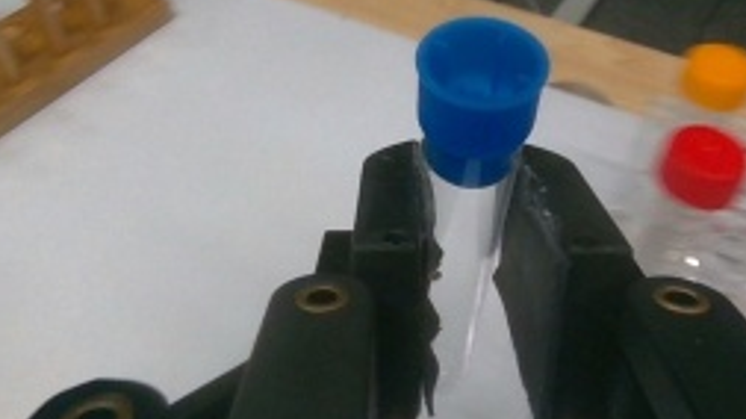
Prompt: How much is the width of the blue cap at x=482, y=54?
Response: 0.012 meters

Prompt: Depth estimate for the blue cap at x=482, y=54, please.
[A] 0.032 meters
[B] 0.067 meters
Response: B

